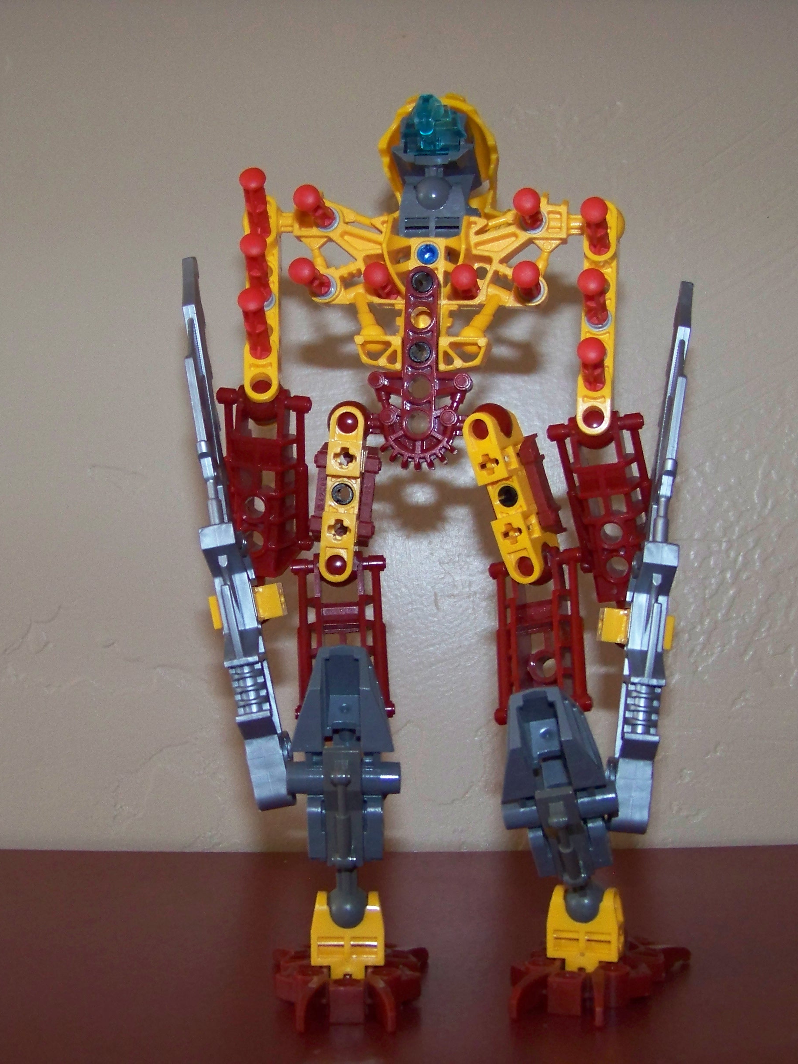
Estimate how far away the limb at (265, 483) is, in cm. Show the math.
Opposite edges: (243, 386), (266, 578)
Real size ≈ 4.4 cm
Apparent size = √((266 - 243)² + (578 - 386)²) = 193 px
Focal length ≈ 1470 px
Depth = focal length · real size / apparent size = 1470 · 4.4 / 193 = 33.5 cm
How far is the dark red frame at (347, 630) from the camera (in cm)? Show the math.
Opposite edges: (381, 555), (388, 715)
Real size ≈ 3.7 cm
Apparent size = √((388 - 381)² + (715 - 555)²) = 160 px
Depth = focal length · real size / apparent size = 1470 · 3.7 / 160 = 34.0 cm
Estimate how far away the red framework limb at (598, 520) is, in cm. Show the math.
Opposite edges: (572, 418), (621, 607)
Real size ≈ 4.6 cm
Apparent size = √((621 - 572)² + (607 - 418)²) = 195 px
Depth = focal length · real size / apparent size = 1470 · 4.6 / 195 = 34.7 cm
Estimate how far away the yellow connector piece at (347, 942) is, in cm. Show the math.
Opposite edges: (320, 891), (363, 978)
Real size ≈ 2.2 cm
Apparent size = √((363 - 320)² + (978 - 891)²) = 97 px
Depth = focal length · real size / apparent size = 1470 · 2.2 / 97 = 33.3 cm
